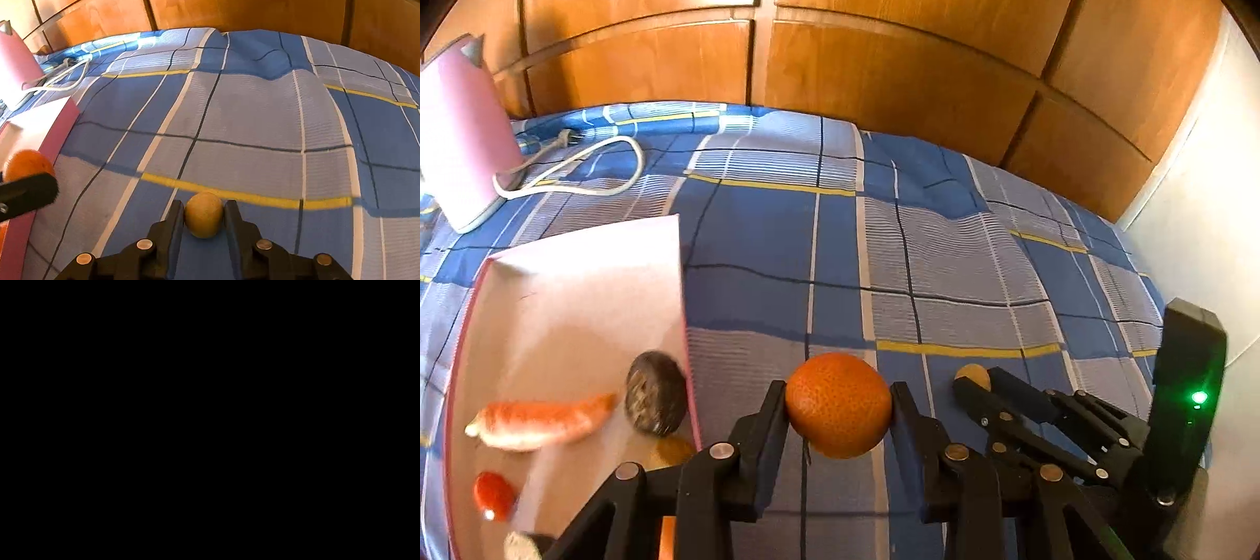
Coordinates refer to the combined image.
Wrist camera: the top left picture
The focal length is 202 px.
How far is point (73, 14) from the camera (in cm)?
34.7
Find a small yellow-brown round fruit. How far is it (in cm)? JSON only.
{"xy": [204, 214], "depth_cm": 11.4}
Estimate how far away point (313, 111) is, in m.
0.169
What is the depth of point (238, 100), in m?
0.205
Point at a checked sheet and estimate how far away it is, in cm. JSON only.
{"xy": [273, 136], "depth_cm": 16.8}
